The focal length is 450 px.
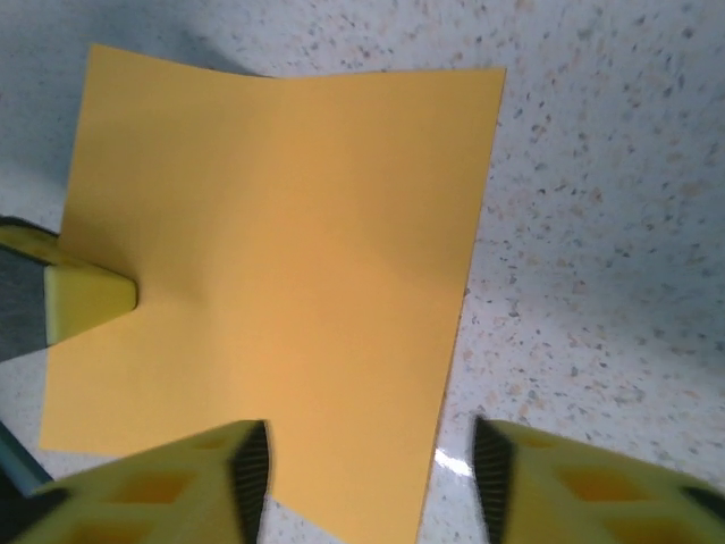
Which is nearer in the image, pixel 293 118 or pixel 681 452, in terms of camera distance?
pixel 681 452

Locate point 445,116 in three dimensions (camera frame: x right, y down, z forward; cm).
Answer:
(3.1, -5.8, 16.6)

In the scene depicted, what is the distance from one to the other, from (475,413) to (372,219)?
8.5cm

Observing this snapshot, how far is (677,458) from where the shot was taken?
128mm

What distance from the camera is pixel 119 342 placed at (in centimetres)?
22.7

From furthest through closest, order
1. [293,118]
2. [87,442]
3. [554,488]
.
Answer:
1. [87,442]
2. [293,118]
3. [554,488]

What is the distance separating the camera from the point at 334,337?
0.193 meters

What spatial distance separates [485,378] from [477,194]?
0.066 m

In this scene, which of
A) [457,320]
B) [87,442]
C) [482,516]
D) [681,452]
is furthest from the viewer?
[87,442]

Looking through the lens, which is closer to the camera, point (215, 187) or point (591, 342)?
point (591, 342)

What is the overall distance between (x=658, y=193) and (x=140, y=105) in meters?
0.226

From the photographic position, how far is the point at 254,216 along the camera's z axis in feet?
0.702

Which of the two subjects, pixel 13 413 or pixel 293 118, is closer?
pixel 293 118

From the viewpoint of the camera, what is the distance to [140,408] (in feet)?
0.756

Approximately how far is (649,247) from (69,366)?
0.267m

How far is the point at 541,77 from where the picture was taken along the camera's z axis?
0.148 metres

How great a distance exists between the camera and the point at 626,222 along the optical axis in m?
0.135

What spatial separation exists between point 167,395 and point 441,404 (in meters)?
0.145

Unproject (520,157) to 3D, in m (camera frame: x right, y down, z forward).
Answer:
(0.054, -0.039, 0.152)

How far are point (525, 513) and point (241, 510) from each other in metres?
0.047

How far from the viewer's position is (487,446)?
0.275 feet

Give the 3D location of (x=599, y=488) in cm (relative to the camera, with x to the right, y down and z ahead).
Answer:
(3.8, 3.5, 7.0)

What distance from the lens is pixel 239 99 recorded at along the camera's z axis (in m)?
0.217
